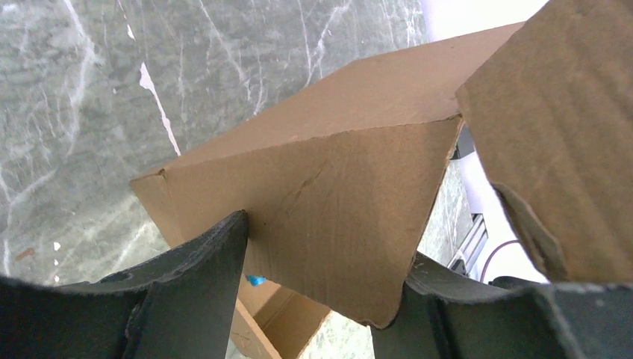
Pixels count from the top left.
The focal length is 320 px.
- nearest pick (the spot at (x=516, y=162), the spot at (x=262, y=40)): The spot at (x=516, y=162)
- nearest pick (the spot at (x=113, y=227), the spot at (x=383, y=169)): The spot at (x=383, y=169)
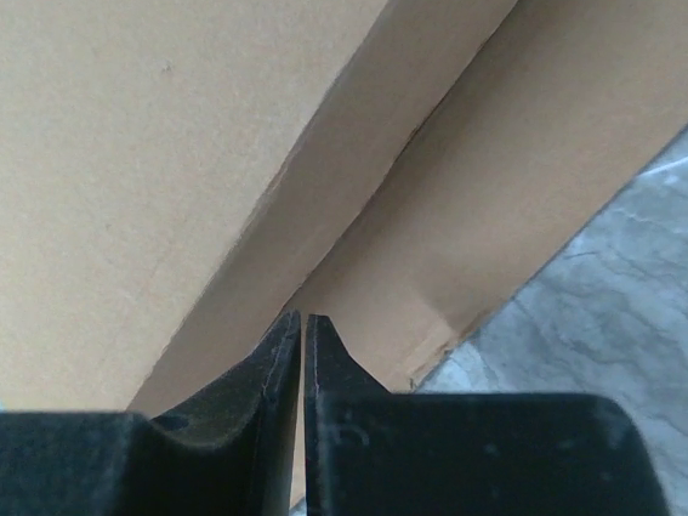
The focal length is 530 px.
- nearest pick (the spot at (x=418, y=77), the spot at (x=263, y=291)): The spot at (x=418, y=77)
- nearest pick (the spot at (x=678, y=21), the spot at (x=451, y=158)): The spot at (x=678, y=21)
